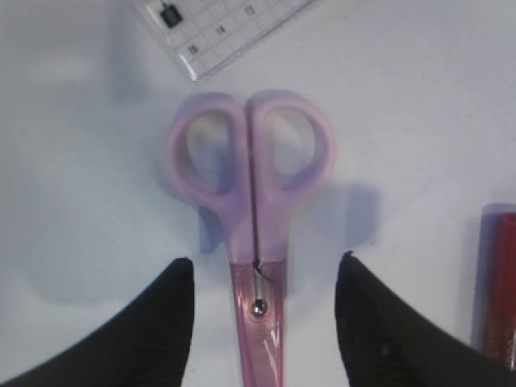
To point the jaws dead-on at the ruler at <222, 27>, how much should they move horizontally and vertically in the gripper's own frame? Left 1.3 cm; up 7.3 cm
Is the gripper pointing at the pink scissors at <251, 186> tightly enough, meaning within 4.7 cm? Yes
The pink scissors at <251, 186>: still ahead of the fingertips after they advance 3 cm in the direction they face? No
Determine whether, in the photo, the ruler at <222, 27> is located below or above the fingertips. Above
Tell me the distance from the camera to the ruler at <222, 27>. 11.5 cm
